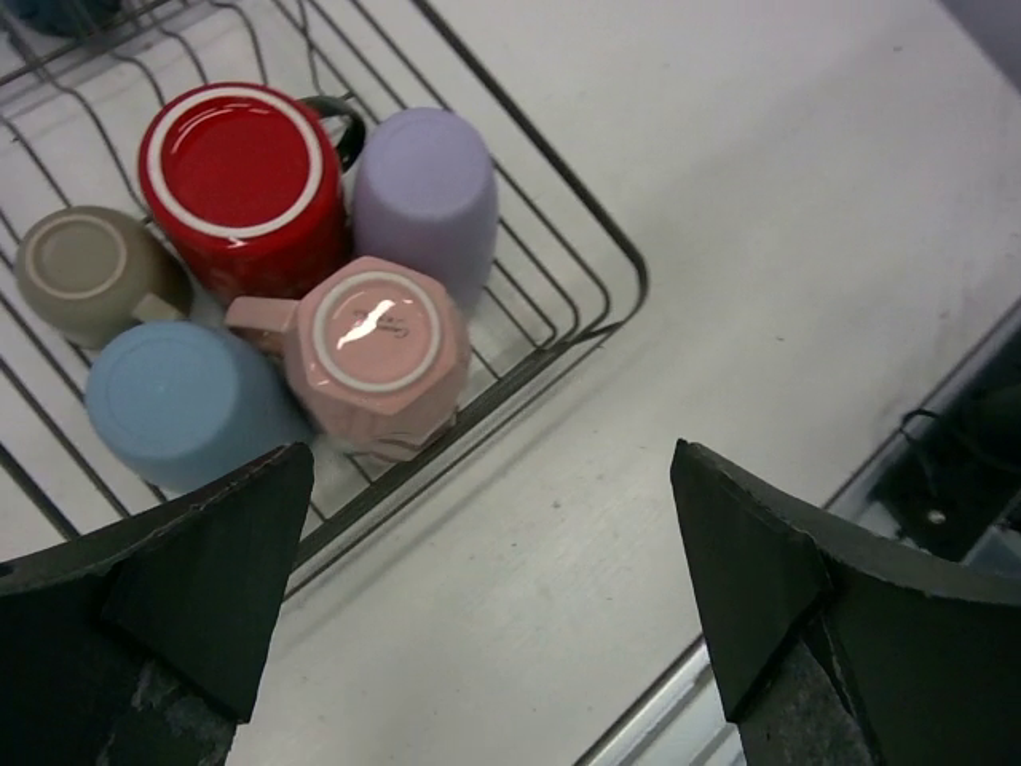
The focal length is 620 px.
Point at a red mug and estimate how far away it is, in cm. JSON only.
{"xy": [240, 163], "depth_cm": 26.4}
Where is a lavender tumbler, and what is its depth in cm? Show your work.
Position in the image: (423, 203)
Endpoints: (352, 196), (496, 216)
Apparent size = √((496 − 352)² + (216 − 196)²) = 145 px
True size ≈ 6.2 cm
Depth = focal length × true size ÷ apparent size = 620 × 6.2 ÷ 145 = 26.5 cm
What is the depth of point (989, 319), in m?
0.455
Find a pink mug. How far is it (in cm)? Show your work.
Position in the image: (374, 347)
Endpoints: (318, 287), (444, 427)
Apparent size = √((444 − 318)² + (427 − 287)²) = 188 px
True size ≈ 7.7 cm
Depth = focal length × true size ÷ apparent size = 620 × 7.7 ÷ 188 = 25.4 cm
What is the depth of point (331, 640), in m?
0.333
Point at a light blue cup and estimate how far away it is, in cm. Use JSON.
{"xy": [185, 402], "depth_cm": 22.1}
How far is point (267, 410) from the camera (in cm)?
25.1
